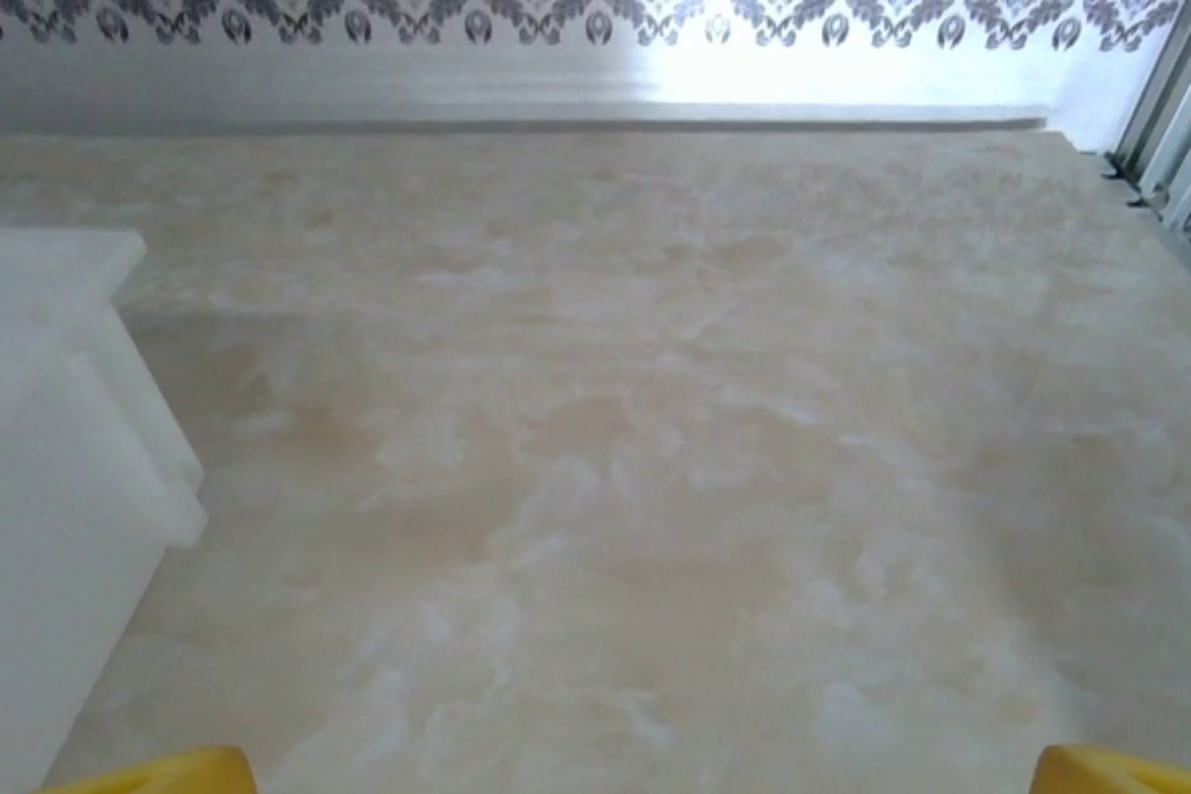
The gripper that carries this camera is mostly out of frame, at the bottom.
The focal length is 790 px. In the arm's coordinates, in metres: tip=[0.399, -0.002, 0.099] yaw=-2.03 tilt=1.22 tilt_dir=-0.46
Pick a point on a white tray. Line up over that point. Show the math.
White tray: pixel (71, 544)
Spot straight below the gripper: below the image
Error right in the image ≈ -0.129 m
Error up in the image ≈ 0.074 m
Image right, in the arm's axes = (cos(yaw), sin(yaw)) = (cos(-2.03), sin(-2.03)) = (-0.443, -0.896)
Image up, in the arm's axes = (-sin(yaw), cos(yaw)) = (0.896, -0.443)
Move = error right × image right + error up × image up = -0.129 × (-0.443, -0.896) + 0.074 × (0.896, -0.443) = (0.123, 0.083) m
New position = tip + move = (0.399, -0.002) + (0.123, 0.083) = (0.522, 0.081) m
Distance to move = √(0.123² + 0.083²) = 0.148 m
Already lined up (within 0.02 m)? 0.148 ≥ 0.02, so no
